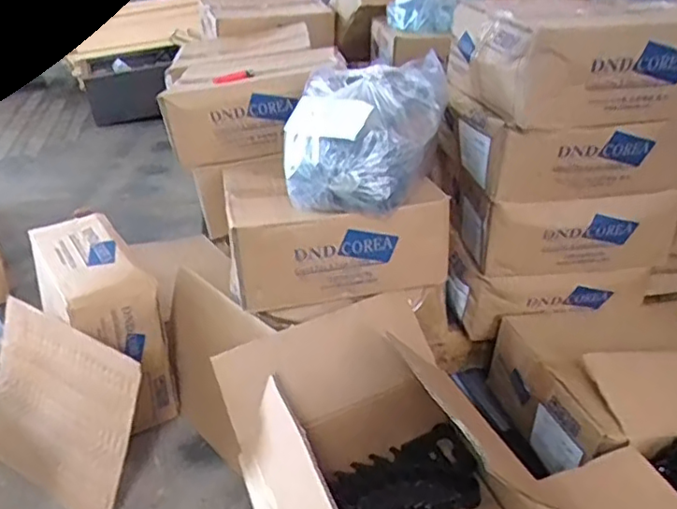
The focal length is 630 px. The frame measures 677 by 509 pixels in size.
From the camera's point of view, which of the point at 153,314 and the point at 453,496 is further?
the point at 153,314

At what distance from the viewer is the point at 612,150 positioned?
1002 mm

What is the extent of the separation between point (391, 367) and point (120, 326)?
0.427m

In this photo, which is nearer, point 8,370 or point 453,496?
point 453,496

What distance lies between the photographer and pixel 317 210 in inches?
36.38

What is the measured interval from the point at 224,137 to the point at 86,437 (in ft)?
1.842

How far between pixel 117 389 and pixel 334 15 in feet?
4.416

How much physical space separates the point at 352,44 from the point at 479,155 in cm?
100.7

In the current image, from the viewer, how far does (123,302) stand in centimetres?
97.8

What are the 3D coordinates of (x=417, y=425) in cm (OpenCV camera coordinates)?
(12.0, 26.0, 95.4)

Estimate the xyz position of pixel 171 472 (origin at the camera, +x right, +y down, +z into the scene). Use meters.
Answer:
(-0.272, 0.356, 1.022)

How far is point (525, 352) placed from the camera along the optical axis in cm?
101.3

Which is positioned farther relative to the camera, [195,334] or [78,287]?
[195,334]

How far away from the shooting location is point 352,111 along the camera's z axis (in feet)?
2.972

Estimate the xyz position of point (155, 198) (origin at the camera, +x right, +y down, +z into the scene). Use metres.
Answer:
(-0.642, -0.195, 2.199)

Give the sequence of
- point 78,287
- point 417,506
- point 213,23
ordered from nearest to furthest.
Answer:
point 417,506, point 78,287, point 213,23

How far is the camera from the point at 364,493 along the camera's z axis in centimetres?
90.9

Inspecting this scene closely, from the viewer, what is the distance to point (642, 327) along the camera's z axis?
3.767 feet

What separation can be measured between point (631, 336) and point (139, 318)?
871 mm

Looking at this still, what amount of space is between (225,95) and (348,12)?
88.6cm

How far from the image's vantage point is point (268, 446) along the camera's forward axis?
810 mm

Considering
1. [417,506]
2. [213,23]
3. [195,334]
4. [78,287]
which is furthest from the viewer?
[213,23]

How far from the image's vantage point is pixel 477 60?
1019 millimetres
